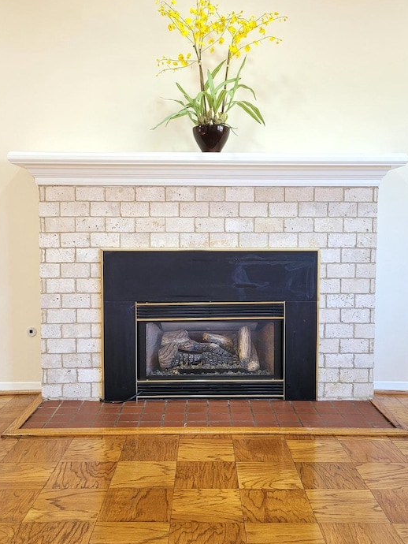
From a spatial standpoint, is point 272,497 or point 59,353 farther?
point 59,353

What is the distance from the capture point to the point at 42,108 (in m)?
2.86

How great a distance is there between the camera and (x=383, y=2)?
284cm

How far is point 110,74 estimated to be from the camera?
112 inches

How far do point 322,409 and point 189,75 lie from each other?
1.91 meters

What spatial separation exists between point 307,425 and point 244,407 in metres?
0.37

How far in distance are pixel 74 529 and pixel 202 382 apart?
126cm

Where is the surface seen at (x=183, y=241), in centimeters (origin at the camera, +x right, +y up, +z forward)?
(-11, 16, 276)

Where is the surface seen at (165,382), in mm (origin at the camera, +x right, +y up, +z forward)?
(-208, -590, 2840)

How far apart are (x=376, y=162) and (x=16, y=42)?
6.58 feet

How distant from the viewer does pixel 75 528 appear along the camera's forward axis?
167 centimetres

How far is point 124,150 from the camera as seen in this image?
289 cm

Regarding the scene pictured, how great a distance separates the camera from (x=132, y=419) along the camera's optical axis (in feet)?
8.46

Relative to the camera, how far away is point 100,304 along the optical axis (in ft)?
9.13

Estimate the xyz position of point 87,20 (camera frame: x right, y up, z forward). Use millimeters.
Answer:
(-632, 1355, 2819)

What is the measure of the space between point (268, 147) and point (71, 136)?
42.8 inches

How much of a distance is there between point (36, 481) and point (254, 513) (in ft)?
2.67

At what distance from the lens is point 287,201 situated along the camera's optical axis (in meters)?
2.75

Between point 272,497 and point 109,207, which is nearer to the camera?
point 272,497

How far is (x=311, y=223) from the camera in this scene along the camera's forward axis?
9.08ft

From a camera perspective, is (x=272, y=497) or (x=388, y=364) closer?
(x=272, y=497)
